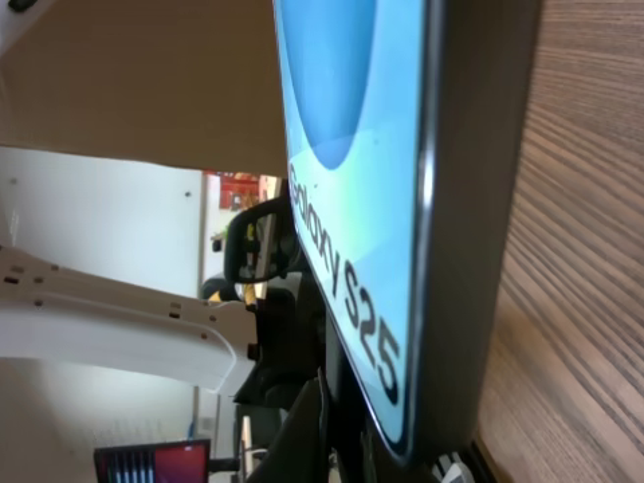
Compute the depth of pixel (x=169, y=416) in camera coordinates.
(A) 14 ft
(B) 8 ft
B
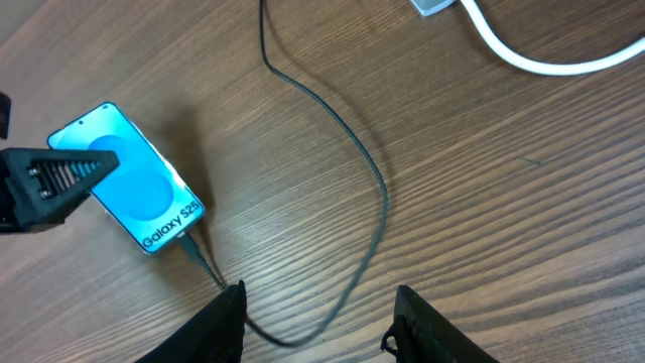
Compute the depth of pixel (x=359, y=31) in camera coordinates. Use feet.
1 ft
